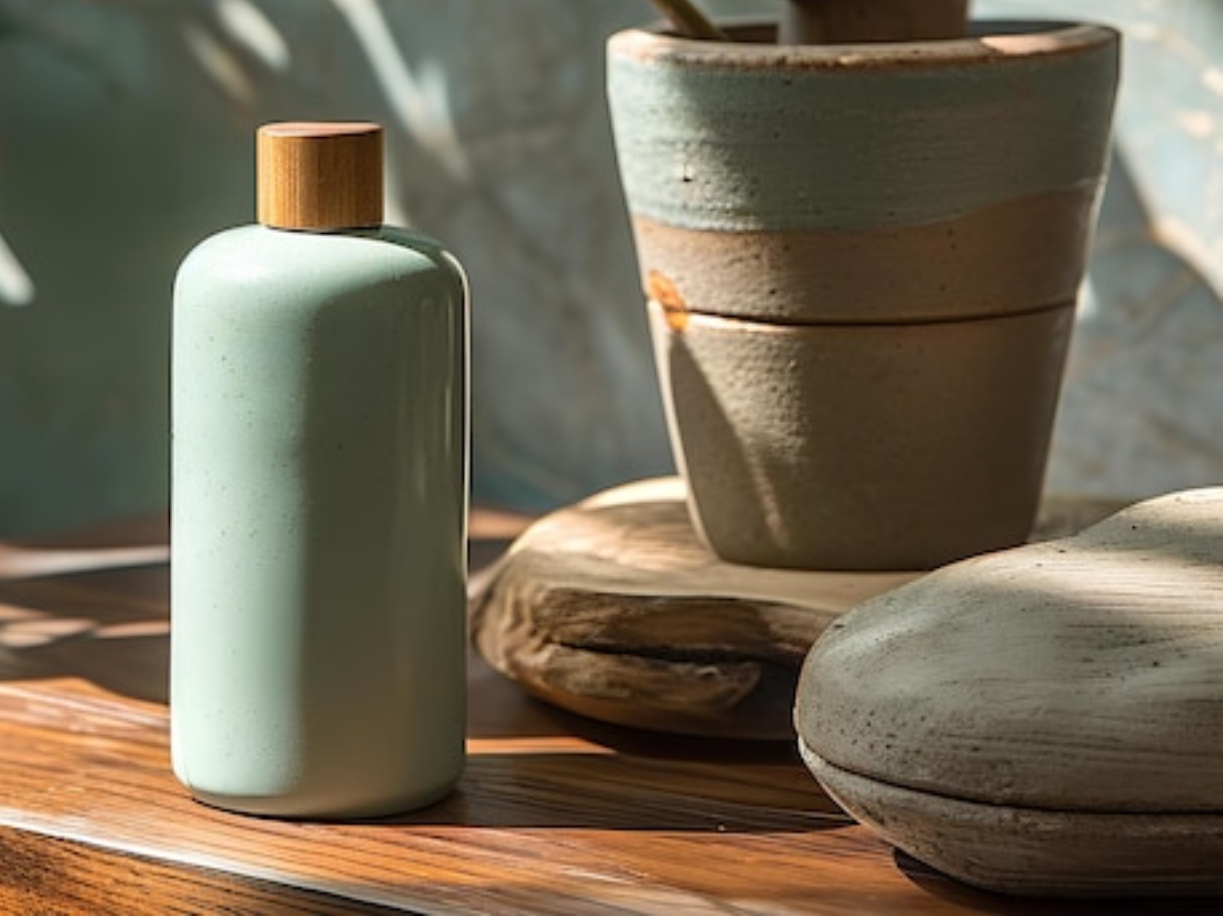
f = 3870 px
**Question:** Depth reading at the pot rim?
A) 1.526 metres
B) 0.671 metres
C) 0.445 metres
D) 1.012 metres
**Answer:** D

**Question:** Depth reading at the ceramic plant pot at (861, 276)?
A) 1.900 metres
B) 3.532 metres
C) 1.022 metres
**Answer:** C

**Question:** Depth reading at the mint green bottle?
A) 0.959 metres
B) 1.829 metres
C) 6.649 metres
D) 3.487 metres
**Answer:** A

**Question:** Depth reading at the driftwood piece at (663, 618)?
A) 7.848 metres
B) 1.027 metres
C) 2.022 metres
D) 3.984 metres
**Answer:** B

